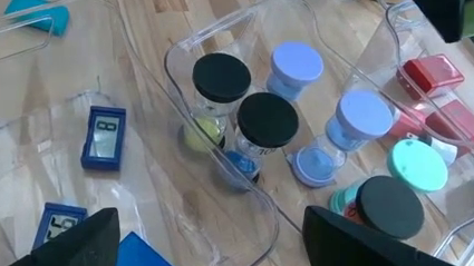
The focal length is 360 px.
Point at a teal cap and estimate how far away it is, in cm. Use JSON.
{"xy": [416, 163], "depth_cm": 26.9}
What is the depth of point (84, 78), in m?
0.39
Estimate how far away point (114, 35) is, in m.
0.43
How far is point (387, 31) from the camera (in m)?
0.35
